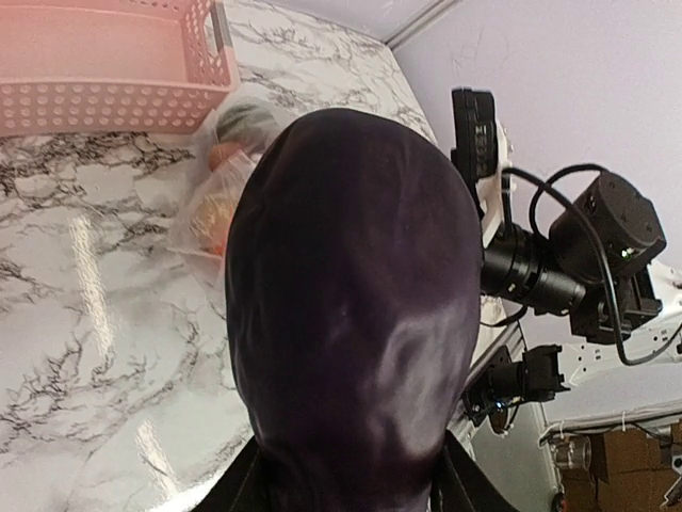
Q1. Need the closer of the eggplant at [352, 321] and the basket at [108, 64] to the camera.
A1. the eggplant

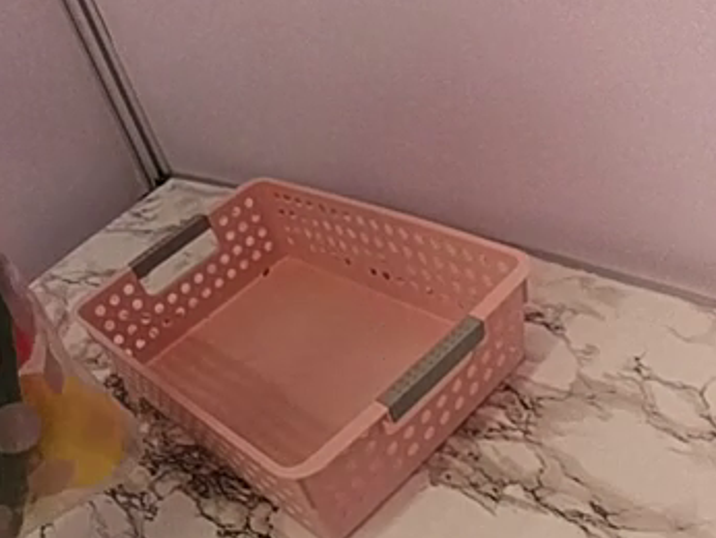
Q2. Need the closer of the spot at [623, 135] and the spot at [7, 166] to the camera.
A2. the spot at [623, 135]

